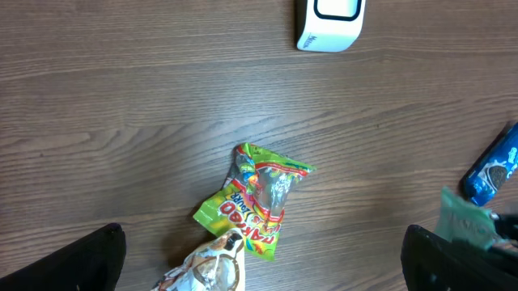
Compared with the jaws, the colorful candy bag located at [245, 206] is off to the left.
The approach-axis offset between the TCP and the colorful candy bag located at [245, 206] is 22.2 cm.
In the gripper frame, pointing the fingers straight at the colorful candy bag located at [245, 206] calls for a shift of 2.1 cm to the left and 16.5 cm down.
